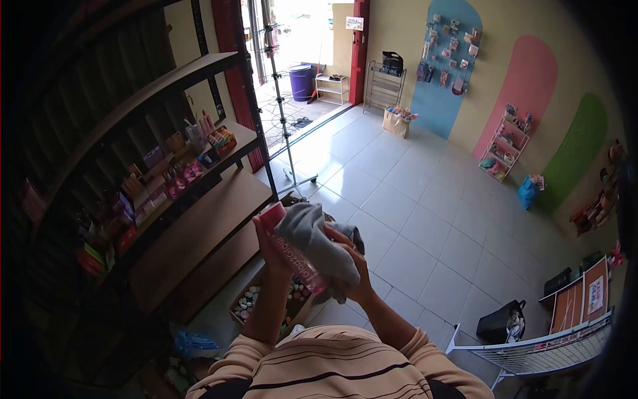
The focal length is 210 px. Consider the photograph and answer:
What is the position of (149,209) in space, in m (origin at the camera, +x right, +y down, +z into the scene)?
(-0.701, 0.013, 0.618)

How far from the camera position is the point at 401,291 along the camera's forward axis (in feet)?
4.11

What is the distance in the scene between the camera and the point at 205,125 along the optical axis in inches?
34.09

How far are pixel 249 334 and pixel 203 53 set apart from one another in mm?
1154

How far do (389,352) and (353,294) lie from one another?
0.375ft

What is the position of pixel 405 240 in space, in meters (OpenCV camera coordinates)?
(0.651, 0.258, 1.459)

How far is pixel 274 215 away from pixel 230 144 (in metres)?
0.69

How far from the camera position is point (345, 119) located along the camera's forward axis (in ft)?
7.90

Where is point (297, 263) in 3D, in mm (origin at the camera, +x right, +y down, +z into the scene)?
(-36, 88, 307)

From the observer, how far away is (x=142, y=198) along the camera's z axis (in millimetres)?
651

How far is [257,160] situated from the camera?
179.3 cm

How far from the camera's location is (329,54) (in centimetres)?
231.5

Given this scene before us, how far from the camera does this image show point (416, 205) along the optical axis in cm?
167.1

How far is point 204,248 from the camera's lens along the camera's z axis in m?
0.96

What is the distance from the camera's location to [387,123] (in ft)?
7.24
